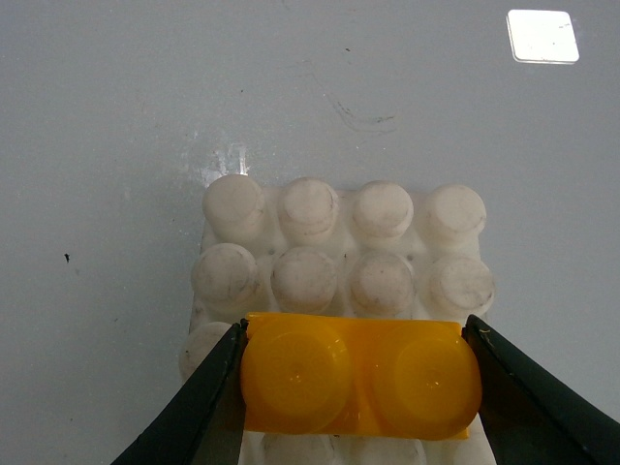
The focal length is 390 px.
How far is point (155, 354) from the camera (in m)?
0.165
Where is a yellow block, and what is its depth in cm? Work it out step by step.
Pixel: (322, 375)
Edge pixels: (241, 371), (480, 383)
Span in pixels = √((480 − 241)² + (383 − 371)²) = 239 px
Physical span ≈ 5.2 cm
Depth = focal length × physical span / span in pixels = 390 × 5.2 / 239 = 8.5 cm
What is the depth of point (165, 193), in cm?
19.3
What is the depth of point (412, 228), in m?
0.155
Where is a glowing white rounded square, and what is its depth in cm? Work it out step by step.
Pixel: (541, 34)
Edge pixels: (510, 36), (574, 36)
Span in pixels = 574 − 510 = 64 px
Physical span ≈ 4.0 cm
Depth = focal length × physical span / span in pixels = 390 × 4.0 / 64 = 24.4 cm
